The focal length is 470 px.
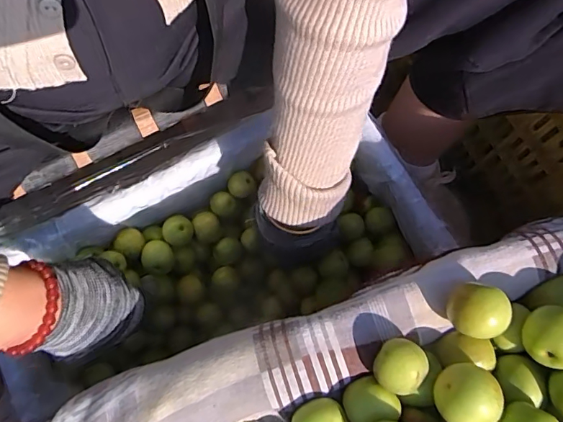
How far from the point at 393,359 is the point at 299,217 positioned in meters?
0.149

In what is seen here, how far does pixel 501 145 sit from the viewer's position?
59.2 cm

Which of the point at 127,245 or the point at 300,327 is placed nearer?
the point at 300,327

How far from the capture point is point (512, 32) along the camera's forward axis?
0.971 feet

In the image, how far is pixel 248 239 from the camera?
0.542 metres

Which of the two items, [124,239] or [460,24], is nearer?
[460,24]

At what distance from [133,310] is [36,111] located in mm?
161

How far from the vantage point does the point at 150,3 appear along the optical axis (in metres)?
0.275

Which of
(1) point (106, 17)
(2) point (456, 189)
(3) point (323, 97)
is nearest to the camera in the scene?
(1) point (106, 17)

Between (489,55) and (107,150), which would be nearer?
(489,55)

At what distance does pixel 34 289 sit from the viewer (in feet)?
1.004

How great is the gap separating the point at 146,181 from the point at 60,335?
18.5 cm

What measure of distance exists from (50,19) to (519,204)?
22.93 inches

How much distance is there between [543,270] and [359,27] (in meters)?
0.185

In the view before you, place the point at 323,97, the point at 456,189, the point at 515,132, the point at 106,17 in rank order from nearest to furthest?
1. the point at 106,17
2. the point at 323,97
3. the point at 515,132
4. the point at 456,189

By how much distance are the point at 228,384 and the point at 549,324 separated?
185 millimetres

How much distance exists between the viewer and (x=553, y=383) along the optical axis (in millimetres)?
265

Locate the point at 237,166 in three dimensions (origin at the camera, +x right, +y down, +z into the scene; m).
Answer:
(-0.048, -0.049, 0.515)

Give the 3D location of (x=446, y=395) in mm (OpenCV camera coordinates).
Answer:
(90, 100, 255)

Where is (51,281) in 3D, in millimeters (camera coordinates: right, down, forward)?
(-152, 47, 310)

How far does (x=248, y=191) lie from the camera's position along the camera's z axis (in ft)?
1.730

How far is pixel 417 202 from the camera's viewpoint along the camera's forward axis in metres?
0.462

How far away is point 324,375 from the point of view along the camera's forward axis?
0.907 feet
